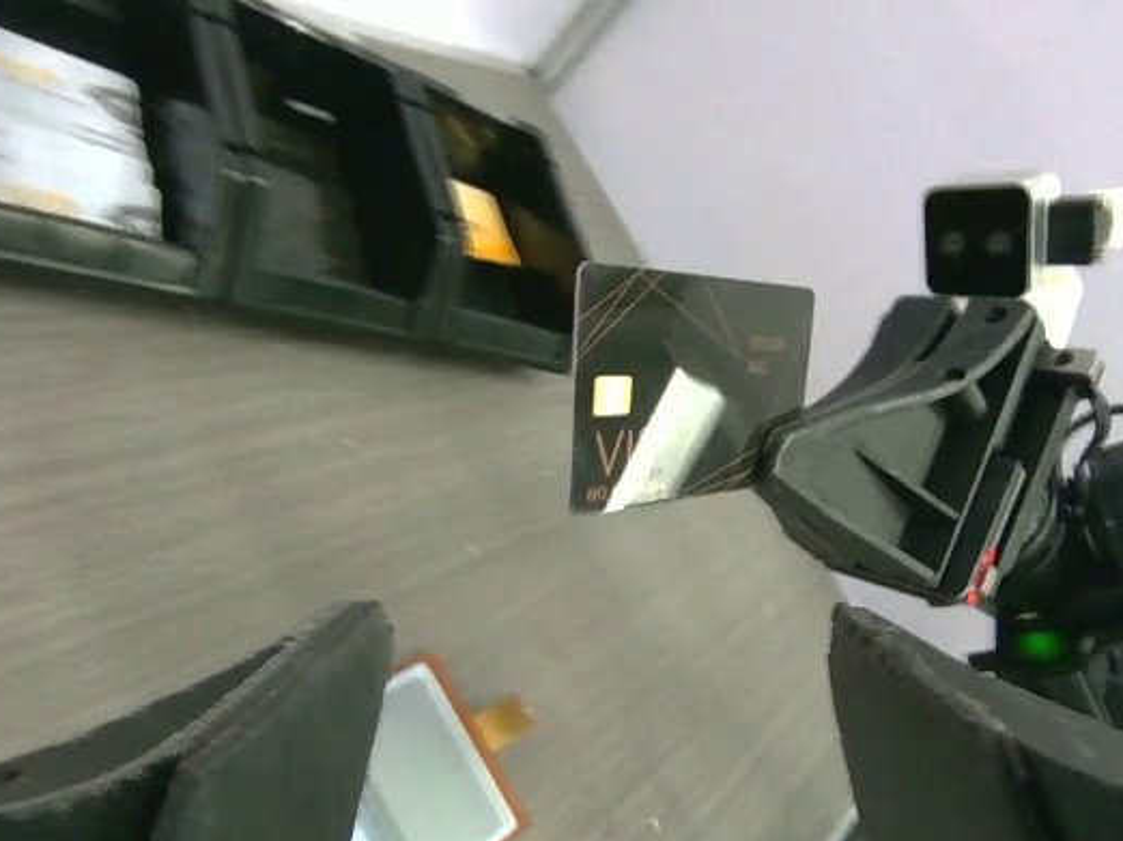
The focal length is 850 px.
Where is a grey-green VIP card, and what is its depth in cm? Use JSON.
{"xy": [693, 364], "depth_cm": 20.6}
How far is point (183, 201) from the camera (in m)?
0.42
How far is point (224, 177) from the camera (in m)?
0.39
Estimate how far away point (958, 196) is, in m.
0.30
